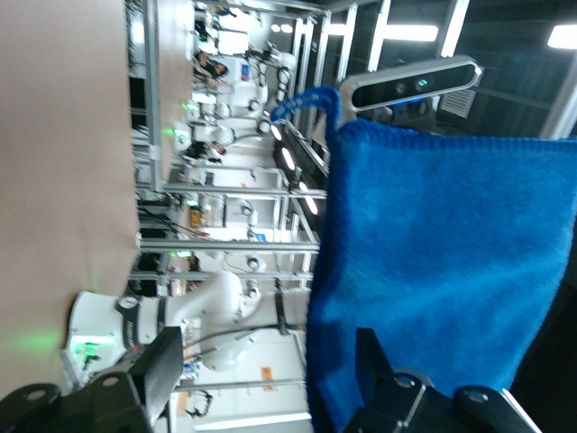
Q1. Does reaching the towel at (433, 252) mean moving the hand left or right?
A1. From what I can see, right.

